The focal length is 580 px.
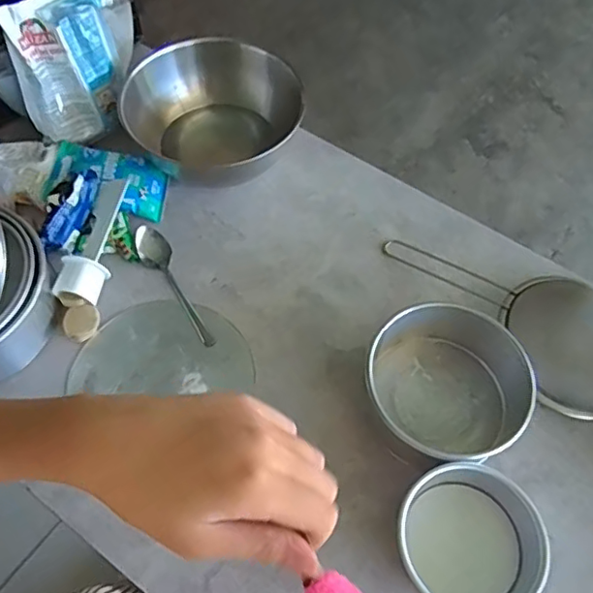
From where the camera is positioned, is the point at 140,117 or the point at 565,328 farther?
the point at 140,117

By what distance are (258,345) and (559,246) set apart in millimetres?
1233

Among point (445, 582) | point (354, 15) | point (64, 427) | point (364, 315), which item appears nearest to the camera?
point (64, 427)

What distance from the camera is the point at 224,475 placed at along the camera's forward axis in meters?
0.245

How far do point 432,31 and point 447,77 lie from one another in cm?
24.8

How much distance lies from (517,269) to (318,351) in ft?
0.900

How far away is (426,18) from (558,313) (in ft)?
5.882

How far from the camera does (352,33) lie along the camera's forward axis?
2140 millimetres

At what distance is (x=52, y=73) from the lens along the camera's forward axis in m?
0.749

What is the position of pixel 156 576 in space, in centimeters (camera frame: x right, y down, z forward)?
(-13.6, 27.2, 56.5)

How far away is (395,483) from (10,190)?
597 millimetres

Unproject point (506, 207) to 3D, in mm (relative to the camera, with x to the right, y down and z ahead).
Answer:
(611, -258, 1691)

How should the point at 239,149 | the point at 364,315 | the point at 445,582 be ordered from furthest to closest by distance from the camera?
the point at 239,149, the point at 364,315, the point at 445,582

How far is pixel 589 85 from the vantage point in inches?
77.72

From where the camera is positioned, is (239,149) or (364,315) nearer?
(364,315)

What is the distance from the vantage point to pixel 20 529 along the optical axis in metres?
0.633

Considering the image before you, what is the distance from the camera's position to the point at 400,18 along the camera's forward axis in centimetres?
214.6

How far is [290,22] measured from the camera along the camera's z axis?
2139 mm

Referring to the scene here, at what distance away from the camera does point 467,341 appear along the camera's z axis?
2.098 feet

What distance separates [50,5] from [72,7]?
0.025 metres

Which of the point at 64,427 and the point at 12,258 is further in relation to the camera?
the point at 12,258

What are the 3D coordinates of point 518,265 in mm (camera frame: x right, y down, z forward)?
(281, -39, 734)

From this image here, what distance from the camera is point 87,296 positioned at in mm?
690
